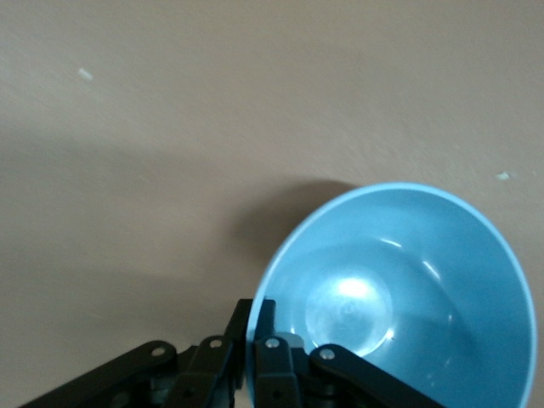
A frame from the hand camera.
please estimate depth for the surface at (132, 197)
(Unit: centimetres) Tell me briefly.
Looks like 16.7 centimetres.
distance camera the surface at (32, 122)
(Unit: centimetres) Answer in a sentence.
It's roughly 15.7 centimetres from the lens.
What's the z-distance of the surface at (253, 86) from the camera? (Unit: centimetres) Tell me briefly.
16.8 centimetres from the camera.
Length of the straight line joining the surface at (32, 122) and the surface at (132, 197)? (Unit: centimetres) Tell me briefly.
Roughly 5.8 centimetres in a straight line.
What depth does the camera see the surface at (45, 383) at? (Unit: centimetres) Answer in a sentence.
I'd say 17.2 centimetres.
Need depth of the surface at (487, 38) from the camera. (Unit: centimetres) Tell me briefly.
About 18.2 centimetres.
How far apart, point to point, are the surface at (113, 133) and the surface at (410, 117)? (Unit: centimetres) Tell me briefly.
Looks like 15.7 centimetres.
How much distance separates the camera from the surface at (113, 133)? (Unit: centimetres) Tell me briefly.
Depth: 16.2 centimetres.
